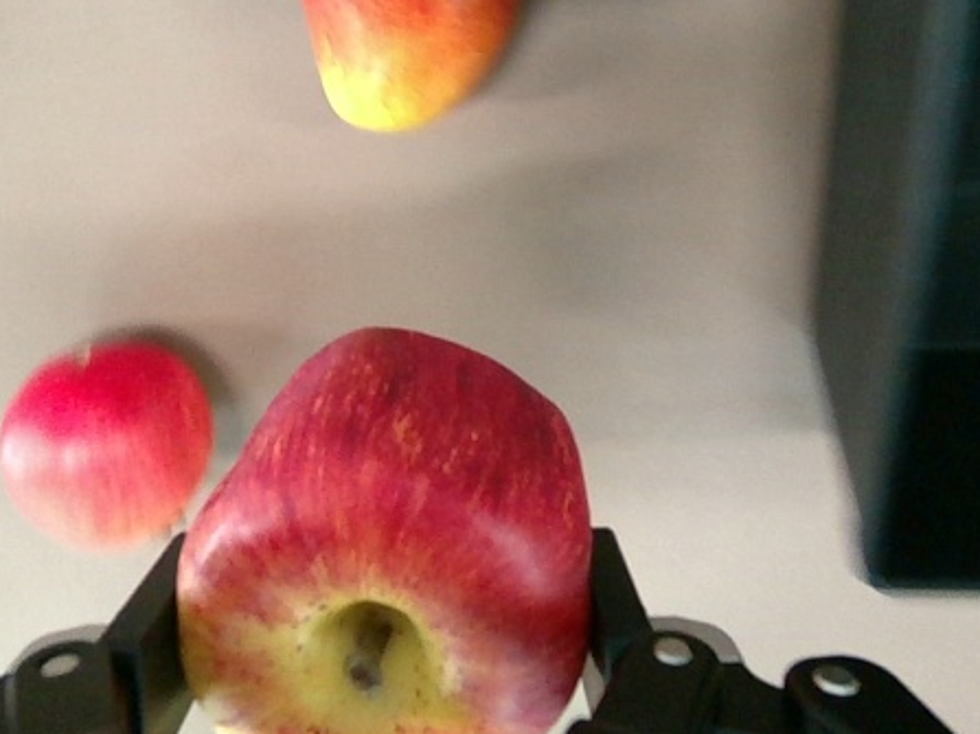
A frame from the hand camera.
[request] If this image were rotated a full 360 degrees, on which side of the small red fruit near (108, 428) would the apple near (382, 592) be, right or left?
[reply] Right.
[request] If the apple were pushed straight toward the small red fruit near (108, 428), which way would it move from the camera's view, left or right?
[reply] Left.
